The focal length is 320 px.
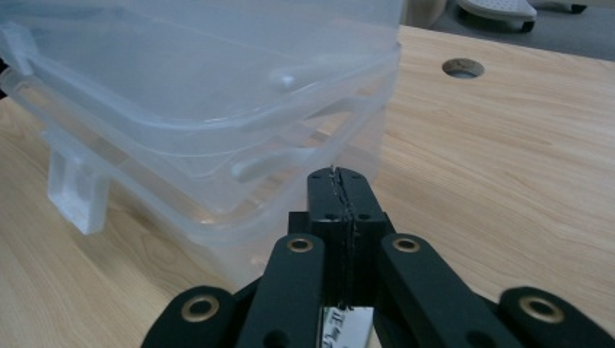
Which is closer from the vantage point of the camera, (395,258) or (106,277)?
(395,258)

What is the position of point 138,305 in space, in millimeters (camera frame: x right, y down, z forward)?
(-125, 97, 232)

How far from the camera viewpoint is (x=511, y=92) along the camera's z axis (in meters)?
0.351

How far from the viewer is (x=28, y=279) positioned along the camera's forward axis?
256mm

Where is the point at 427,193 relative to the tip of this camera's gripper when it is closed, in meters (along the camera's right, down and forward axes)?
(0.094, 0.011, 0.158)

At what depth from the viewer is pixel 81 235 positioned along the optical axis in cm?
28.1

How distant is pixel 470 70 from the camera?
390 millimetres

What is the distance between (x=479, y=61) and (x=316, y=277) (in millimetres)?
436

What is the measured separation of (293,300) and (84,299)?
0.855 feet

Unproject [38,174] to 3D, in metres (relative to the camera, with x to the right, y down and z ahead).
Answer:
(-0.296, 0.001, 0.345)

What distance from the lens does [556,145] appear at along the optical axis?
0.291 meters

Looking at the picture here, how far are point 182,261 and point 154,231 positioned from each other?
1.79 inches

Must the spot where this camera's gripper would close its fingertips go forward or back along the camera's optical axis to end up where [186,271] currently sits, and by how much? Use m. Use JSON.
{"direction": "forward", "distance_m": 0.133}

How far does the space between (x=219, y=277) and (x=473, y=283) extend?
182 millimetres

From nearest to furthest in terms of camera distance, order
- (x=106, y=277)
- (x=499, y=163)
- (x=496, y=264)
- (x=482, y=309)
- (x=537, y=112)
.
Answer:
(x=482, y=309)
(x=496, y=264)
(x=106, y=277)
(x=499, y=163)
(x=537, y=112)

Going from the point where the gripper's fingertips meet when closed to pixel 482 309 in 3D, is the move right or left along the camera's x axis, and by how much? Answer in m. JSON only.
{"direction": "right", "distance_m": 0.021}

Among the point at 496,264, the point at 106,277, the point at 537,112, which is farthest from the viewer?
the point at 537,112

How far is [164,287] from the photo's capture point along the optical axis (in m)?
0.239

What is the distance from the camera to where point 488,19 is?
171.8cm

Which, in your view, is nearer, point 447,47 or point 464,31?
point 447,47

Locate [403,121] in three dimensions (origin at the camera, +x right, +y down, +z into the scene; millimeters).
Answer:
(104, -56, 337)

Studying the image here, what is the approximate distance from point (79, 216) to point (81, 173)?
3.6 cm

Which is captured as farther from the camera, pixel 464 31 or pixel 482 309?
pixel 464 31

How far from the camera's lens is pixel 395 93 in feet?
1.222

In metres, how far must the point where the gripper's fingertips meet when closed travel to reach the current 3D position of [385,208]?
0.165

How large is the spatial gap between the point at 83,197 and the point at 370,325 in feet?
0.690

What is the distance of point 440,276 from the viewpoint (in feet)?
0.201
